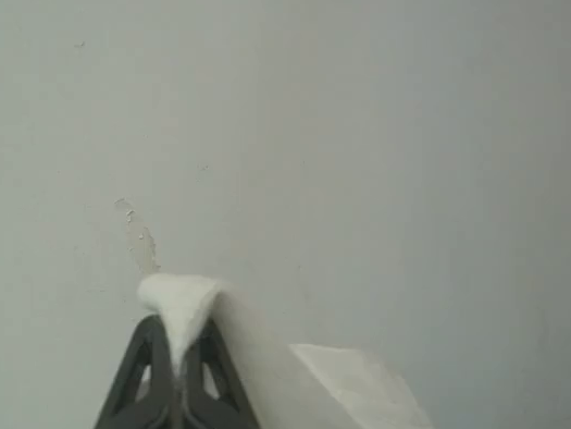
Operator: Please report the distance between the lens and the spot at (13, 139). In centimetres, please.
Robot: Around 42.3 centimetres.
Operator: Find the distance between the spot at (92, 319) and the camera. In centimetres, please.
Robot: Around 42.9 centimetres.
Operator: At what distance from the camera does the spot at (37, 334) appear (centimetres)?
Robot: Around 41.5 centimetres.
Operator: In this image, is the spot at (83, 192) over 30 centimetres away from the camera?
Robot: Yep.
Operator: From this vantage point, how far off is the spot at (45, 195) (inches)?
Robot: Around 16.8 inches.
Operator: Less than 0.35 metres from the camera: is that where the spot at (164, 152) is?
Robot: Nope.
